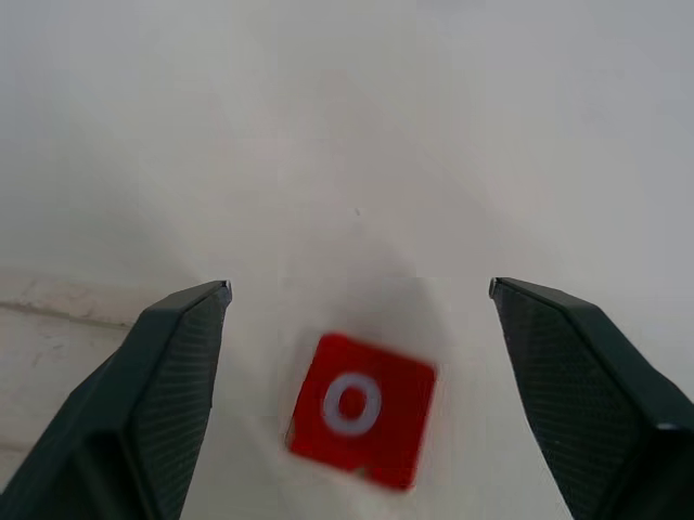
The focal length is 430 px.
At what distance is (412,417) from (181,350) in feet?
0.193

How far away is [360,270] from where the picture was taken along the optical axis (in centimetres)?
12.6

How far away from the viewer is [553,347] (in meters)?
0.075

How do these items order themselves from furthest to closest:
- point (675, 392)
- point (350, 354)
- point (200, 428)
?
point (350, 354)
point (200, 428)
point (675, 392)

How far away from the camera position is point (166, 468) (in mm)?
65

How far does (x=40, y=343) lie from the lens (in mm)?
119

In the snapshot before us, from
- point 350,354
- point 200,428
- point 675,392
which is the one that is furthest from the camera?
point 350,354

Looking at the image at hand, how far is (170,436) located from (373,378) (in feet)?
0.177

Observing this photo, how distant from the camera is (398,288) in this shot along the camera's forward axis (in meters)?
0.123

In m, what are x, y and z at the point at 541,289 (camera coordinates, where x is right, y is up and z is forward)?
(0.041, -0.007, 0.086)

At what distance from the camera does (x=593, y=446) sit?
6.5 centimetres

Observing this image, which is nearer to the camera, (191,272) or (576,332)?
(576,332)

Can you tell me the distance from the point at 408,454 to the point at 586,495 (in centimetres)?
4.2

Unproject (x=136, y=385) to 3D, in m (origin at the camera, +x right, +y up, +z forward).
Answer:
(-0.029, -0.018, 0.060)

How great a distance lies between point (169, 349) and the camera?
67 mm

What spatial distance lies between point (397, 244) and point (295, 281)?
0.106 feet

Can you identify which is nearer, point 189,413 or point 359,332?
point 189,413

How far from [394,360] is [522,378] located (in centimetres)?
3.2

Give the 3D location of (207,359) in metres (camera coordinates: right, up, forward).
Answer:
(-0.026, -0.021, 0.086)

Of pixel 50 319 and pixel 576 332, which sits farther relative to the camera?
pixel 50 319

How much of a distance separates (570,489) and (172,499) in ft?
0.212

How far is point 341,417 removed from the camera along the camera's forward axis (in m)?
0.105

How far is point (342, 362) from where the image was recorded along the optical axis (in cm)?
11.0
